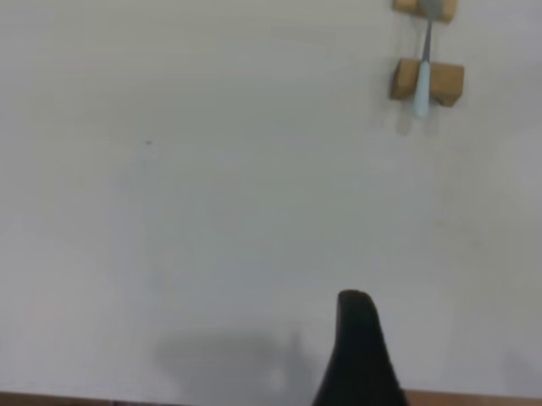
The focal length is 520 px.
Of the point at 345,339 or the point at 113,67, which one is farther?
the point at 113,67

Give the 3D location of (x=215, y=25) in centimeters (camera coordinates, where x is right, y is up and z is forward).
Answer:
(-6.3, 18.9, 53.6)

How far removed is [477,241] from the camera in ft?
1.56

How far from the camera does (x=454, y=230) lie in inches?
18.82

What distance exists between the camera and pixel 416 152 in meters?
0.50

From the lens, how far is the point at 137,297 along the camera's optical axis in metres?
0.46

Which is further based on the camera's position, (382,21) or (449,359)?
(382,21)

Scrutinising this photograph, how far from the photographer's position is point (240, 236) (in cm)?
47.6

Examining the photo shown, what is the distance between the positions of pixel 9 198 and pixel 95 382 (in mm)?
188

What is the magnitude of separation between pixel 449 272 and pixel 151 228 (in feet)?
0.90

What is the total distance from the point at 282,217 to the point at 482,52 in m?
0.27

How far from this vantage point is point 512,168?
1.621 feet

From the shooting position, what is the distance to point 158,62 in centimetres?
52.4

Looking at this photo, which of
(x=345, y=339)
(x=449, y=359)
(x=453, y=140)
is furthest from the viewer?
(x=453, y=140)

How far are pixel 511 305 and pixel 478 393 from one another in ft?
0.27

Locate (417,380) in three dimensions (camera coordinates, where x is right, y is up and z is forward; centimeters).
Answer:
(11.9, -14.6, 44.4)

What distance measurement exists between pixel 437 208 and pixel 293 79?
0.618 feet

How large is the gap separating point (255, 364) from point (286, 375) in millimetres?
28

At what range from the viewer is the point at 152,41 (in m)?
0.53

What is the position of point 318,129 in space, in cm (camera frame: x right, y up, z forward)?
(4.1, 7.8, 50.5)

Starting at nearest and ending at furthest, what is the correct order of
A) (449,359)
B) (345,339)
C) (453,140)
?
(345,339), (449,359), (453,140)

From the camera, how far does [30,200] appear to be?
484mm
